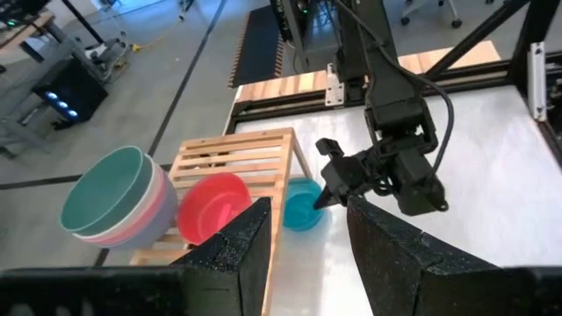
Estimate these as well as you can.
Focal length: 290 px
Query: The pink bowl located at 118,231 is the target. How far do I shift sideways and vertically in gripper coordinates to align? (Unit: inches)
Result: 9.4 in left, 6.6 in down.
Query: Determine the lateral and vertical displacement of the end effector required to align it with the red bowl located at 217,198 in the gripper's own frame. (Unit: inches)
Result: 4.6 in left, 6.1 in down.
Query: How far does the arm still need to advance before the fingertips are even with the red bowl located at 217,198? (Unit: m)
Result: About 0.309 m.
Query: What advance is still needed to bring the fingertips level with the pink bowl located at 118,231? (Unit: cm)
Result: About 23.6 cm.
